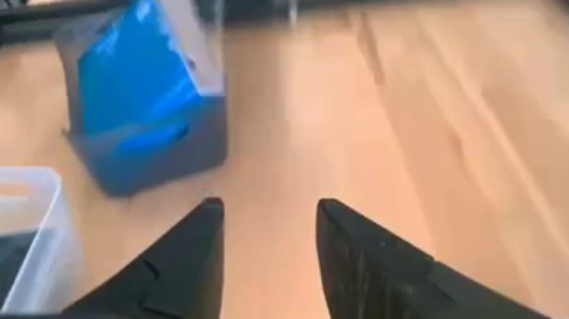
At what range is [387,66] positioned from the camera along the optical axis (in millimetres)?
513

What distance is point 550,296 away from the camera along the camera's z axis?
1.083 ft

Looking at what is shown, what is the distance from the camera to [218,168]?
1.374 ft

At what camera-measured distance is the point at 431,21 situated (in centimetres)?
56.9

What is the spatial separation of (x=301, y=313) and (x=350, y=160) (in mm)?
148

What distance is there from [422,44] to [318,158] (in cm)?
20.7

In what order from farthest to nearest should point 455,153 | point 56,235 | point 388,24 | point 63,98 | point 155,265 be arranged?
1. point 388,24
2. point 63,98
3. point 455,153
4. point 56,235
5. point 155,265

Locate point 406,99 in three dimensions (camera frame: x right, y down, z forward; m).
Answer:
(0.115, -0.058, 0.473)

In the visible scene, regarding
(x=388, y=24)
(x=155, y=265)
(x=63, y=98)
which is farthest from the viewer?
(x=388, y=24)

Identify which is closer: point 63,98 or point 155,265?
point 155,265

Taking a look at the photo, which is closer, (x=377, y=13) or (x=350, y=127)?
(x=350, y=127)

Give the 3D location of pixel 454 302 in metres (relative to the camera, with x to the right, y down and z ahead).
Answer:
(0.022, 0.019, 0.067)

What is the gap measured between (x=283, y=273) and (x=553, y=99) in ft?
0.998

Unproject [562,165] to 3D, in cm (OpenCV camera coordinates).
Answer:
(22.0, 0.4, 40.9)

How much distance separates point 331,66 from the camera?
51.8cm

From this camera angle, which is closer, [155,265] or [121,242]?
[155,265]

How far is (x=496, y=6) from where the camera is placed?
0.584m

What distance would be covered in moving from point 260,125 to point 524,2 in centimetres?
36.4

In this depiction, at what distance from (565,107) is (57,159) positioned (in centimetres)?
47.0

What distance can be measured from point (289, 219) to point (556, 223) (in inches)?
7.55

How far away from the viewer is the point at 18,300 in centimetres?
25.6

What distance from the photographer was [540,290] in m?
0.333

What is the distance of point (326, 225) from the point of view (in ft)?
0.326
